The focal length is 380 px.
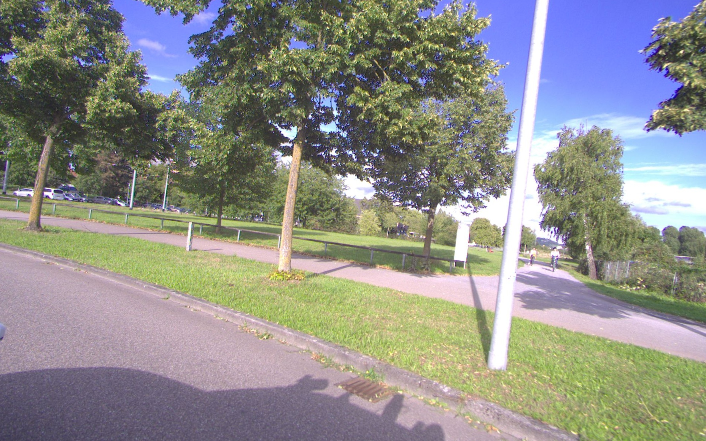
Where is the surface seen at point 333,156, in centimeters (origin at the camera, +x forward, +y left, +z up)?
(1019, 53, 165)

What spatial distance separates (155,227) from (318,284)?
1574cm

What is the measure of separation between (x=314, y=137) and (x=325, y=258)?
261 inches

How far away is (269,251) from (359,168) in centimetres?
794

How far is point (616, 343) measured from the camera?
21.2 feet

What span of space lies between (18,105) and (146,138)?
398cm

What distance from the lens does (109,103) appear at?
39.0 ft

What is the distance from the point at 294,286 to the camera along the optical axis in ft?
25.5

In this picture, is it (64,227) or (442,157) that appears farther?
(64,227)

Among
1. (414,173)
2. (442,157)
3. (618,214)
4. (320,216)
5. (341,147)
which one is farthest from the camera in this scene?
(320,216)

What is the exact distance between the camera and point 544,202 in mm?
29141

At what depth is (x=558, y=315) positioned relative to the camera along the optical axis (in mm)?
8612

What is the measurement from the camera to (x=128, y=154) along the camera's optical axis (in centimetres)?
1346

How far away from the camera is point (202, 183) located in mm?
18873

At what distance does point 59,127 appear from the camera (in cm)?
1322

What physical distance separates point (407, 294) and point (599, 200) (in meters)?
25.6

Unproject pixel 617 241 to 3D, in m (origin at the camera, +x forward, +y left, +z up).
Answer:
(31.26, -22.29, -1.70)

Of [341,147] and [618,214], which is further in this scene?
[618,214]

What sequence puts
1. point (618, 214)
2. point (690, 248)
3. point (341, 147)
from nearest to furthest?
point (341, 147) < point (618, 214) < point (690, 248)

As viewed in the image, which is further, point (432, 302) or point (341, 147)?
point (341, 147)

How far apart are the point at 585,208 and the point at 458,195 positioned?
1843cm

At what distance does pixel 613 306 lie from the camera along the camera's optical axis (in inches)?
435

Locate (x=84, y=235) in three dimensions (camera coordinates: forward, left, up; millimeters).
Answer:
(12988, 9212, -507)
